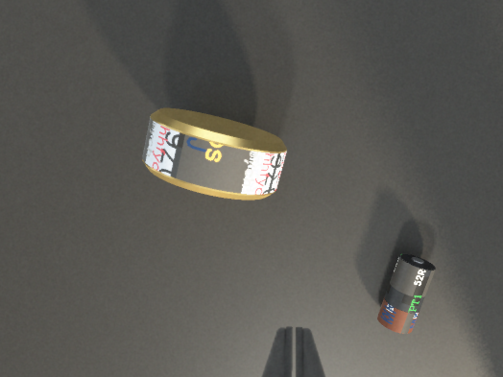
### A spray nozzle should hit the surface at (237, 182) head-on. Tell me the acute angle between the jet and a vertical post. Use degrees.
About 32°

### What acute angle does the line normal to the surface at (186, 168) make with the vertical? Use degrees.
About 8°

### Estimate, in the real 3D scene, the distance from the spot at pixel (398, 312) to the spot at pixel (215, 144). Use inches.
About 6.8 inches

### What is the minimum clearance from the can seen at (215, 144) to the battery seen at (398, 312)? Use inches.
About 3.9 inches

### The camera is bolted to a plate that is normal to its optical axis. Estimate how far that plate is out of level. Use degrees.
About 15°

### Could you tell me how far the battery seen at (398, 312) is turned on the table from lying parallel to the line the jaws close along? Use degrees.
About 75°

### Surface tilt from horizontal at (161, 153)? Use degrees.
About 31°

